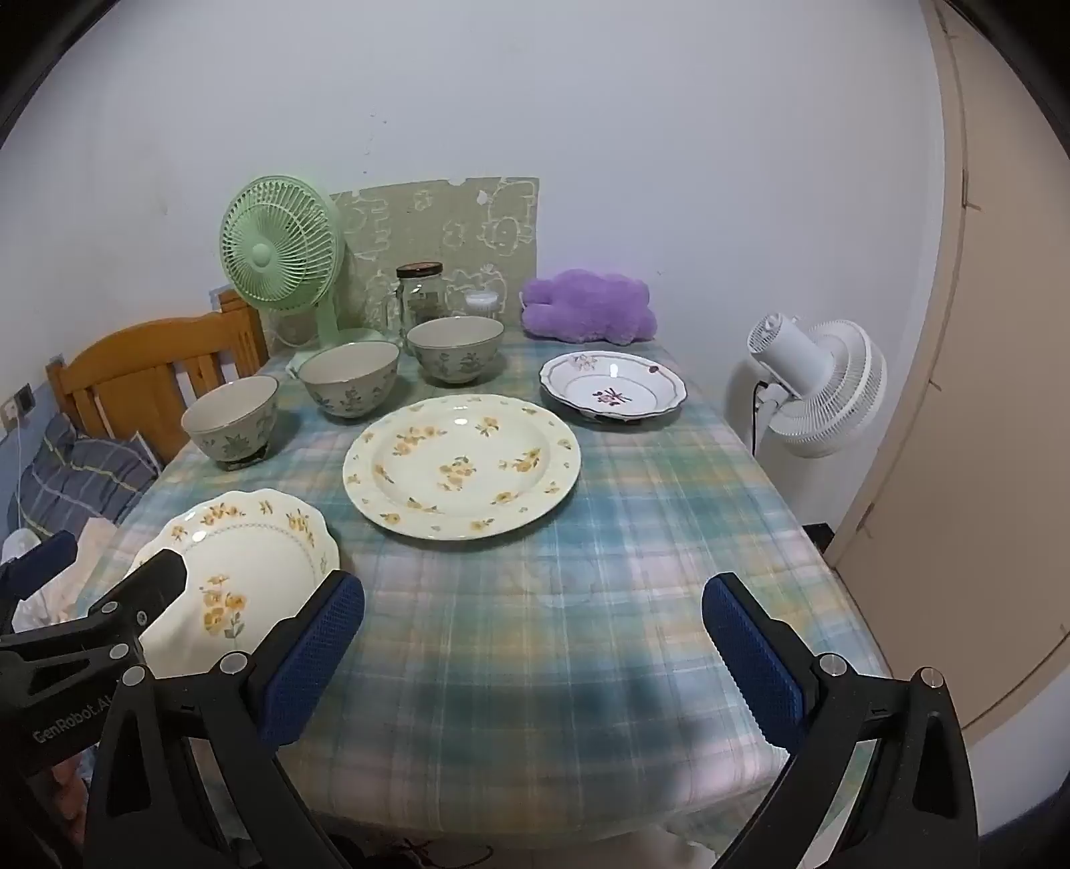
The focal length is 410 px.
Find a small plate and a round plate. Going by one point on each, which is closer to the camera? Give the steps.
Small plate: at (592, 382), depth ~ 52.2 cm
Round plate: at (455, 466), depth ~ 37.7 cm
Comparison: 37.7 < 52.2
Closer to the camera: round plate
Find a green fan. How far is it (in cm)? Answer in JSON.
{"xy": [280, 233], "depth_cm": 40.3}
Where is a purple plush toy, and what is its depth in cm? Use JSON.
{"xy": [577, 306], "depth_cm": 63.5}
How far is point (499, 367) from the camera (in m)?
0.58
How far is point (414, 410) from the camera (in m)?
0.41
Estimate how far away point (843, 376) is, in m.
0.56
